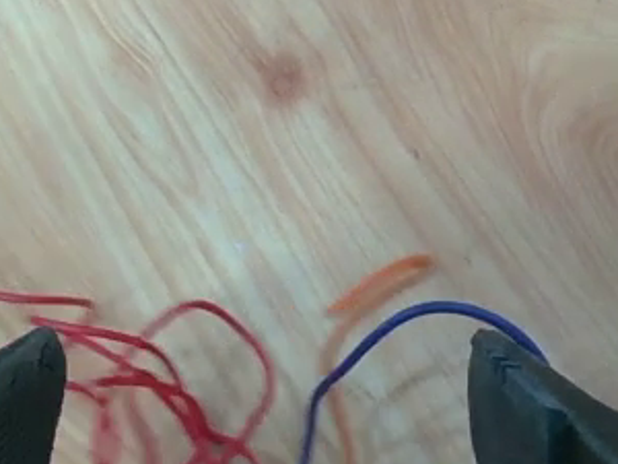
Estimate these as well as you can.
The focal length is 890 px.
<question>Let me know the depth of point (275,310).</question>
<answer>~20.2 centimetres</answer>
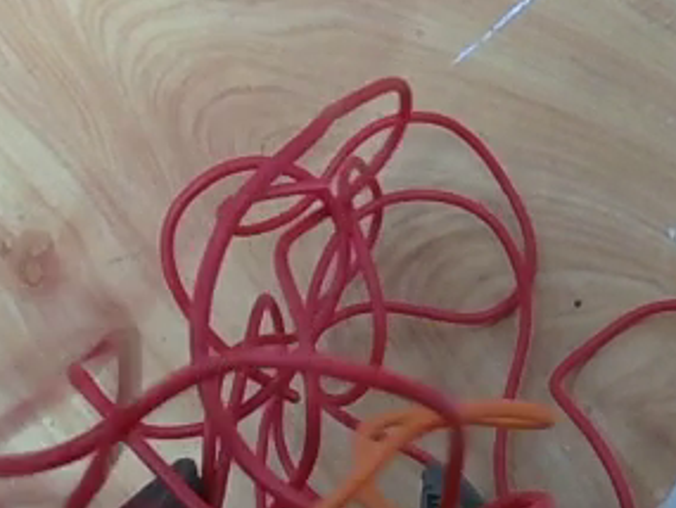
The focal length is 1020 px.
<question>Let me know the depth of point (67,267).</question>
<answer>~20.9 centimetres</answer>
